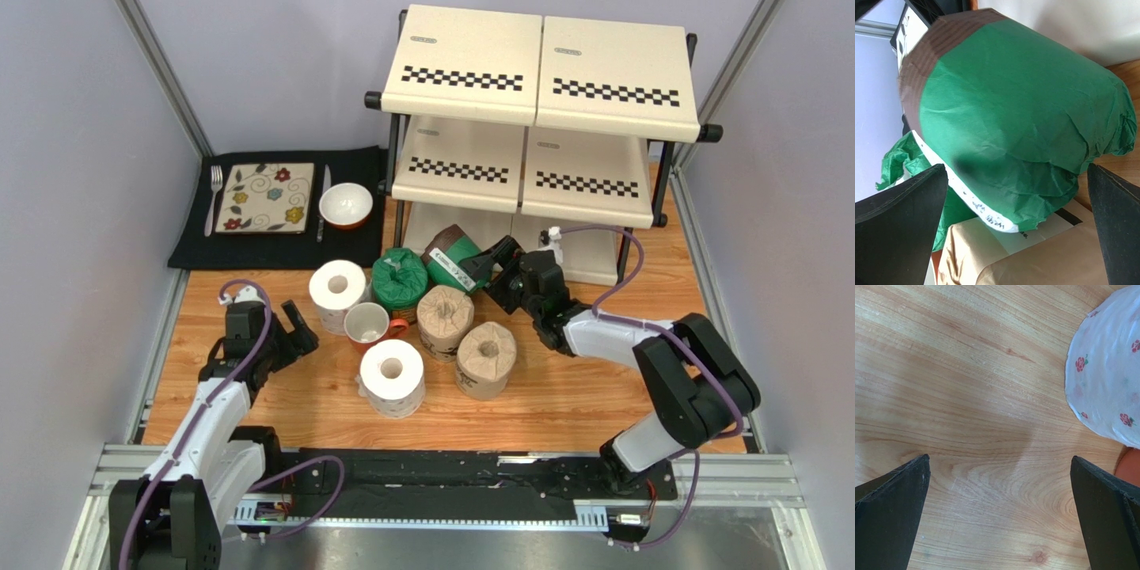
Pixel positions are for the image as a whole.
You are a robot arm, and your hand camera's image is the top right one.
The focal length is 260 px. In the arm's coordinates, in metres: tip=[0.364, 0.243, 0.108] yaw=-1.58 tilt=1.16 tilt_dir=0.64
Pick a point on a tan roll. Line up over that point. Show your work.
Tan roll: at (1035, 256)
Spot straight below the gripper: (1016, 171)
Offset right in the picture: about 0.000 m
Offset up in the picture: about -0.056 m
Picture right, in the arm's axes = (cos(yaw), sin(yaw)) = (cos(-1.58), sin(-1.58)) = (-0.009, -1.000)
Picture up, in the arm's axes = (-sin(yaw), cos(yaw)) = (1.000, -0.009)
Move = offset right * picture right + offset up * picture up = 0.000 * (-0.009, -1.000) + (-0.056) * (1.000, -0.009) = (-0.056, 0.001) m
New position = tip + move = (0.364, 0.243) + (-0.056, 0.001) = (0.308, 0.244) m
Length of the move = sqrt((-0.056)^2 + 0.001^2) = 0.056 m
Lined up to begin with (within 0.02 m)? 0.056 >= 0.02, so no
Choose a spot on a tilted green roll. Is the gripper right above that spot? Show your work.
Tilted green roll: at (1023, 124)
Spot straight below the gripper: (1016, 171)
Offset right in the picture: about 0.027 m
Offset up in the picture: about 0.027 m
Picture right, in the arm's axes = (cos(yaw), sin(yaw)) = (cos(-1.58), sin(-1.58)) = (-0.009, -1.000)
Picture up, in the arm's axes = (-sin(yaw), cos(yaw)) = (1.000, -0.009)
Move = offset right * picture right + offset up * picture up = 0.027 * (-0.009, -1.000) + 0.027 * (1.000, -0.009) = (0.027, -0.027) m
New position = tip + move = (0.364, 0.243) + (0.027, -0.027) = (0.391, 0.216) m
Length of the move = sqrt(0.027^2 + (-0.027)^2) = 0.038 m
Lined up (within 0.02 m)? 0.038 >= 0.02, so no
